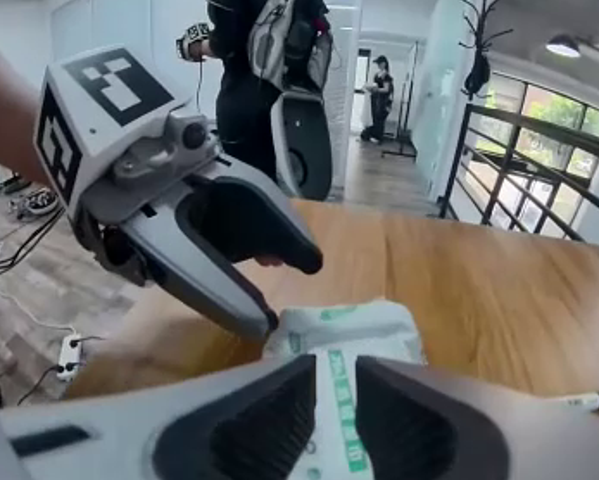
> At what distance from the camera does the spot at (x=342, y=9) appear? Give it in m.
1.72 m.
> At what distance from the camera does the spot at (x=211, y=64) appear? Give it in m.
2.30 m.
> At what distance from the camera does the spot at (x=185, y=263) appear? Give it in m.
0.13 m.
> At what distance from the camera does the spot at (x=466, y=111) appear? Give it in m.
1.48 m.
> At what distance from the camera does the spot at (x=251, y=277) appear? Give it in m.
0.32 m.
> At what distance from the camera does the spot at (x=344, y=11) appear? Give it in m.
1.72 m.
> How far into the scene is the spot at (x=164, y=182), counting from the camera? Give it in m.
0.15 m.
